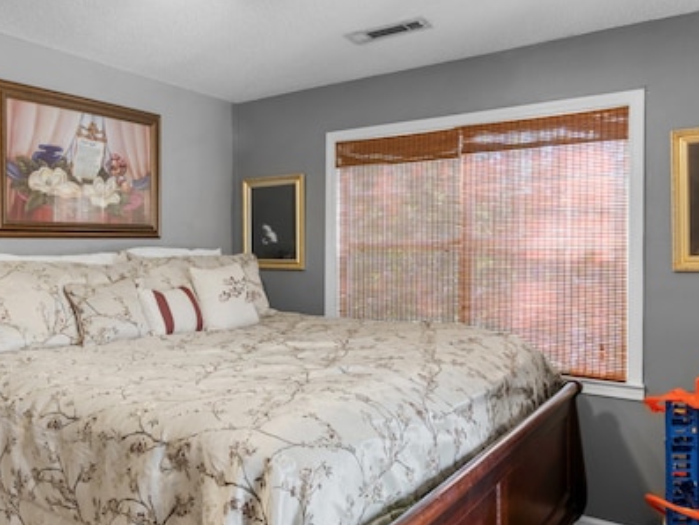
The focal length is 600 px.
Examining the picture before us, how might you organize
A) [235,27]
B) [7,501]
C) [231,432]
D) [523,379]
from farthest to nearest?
1. [235,27]
2. [523,379]
3. [7,501]
4. [231,432]

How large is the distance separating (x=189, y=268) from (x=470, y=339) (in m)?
1.56

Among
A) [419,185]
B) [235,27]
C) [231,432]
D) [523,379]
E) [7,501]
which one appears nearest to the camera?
[231,432]

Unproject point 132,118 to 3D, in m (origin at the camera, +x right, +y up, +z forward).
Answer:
(-1.32, 0.87, 3.59)

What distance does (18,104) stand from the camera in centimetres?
301

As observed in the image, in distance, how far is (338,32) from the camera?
10.1ft

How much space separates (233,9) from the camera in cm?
276

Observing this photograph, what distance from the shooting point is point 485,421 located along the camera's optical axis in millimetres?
2076

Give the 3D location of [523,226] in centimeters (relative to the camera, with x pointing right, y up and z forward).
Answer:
(93, 20, 332)

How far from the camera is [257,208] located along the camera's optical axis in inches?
168

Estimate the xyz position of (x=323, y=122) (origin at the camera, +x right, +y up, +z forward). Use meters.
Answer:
(-0.18, 0.93, 4.01)

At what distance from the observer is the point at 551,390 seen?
2851 millimetres

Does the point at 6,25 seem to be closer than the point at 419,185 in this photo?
Yes

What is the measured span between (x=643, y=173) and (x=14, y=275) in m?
2.94

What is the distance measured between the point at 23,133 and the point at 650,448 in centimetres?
348

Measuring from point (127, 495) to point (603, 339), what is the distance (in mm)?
2466

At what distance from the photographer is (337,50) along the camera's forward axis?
333cm

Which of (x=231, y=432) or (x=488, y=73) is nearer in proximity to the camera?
(x=231, y=432)

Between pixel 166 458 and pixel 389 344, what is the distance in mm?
1311

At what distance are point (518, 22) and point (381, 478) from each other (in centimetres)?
235

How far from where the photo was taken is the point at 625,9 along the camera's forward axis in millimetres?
2838

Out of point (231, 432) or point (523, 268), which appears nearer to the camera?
point (231, 432)

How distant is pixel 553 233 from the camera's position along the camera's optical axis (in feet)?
10.6
